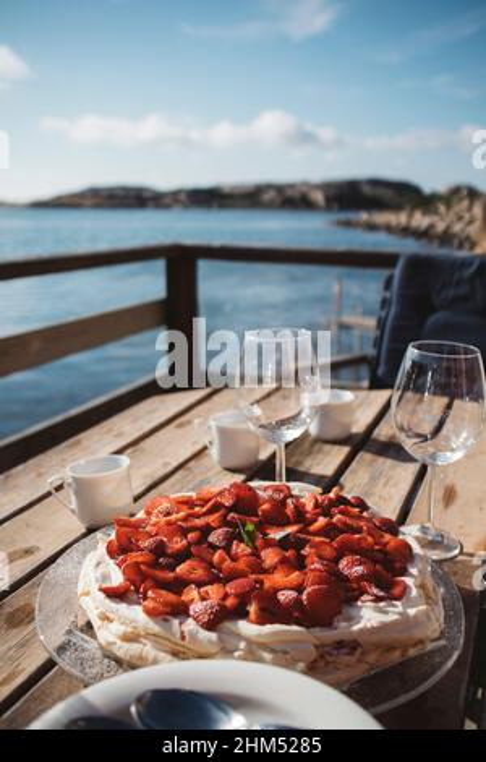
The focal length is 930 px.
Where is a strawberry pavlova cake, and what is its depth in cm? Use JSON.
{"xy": [263, 582], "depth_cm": 72.9}
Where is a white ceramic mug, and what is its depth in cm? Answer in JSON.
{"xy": [96, 488], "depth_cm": 100.5}
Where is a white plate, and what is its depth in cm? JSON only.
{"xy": [229, 686], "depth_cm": 62.2}
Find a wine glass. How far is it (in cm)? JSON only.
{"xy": [277, 386], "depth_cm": 94.1}
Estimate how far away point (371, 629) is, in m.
0.70
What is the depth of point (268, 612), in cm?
70.5
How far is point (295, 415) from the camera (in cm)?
96.9
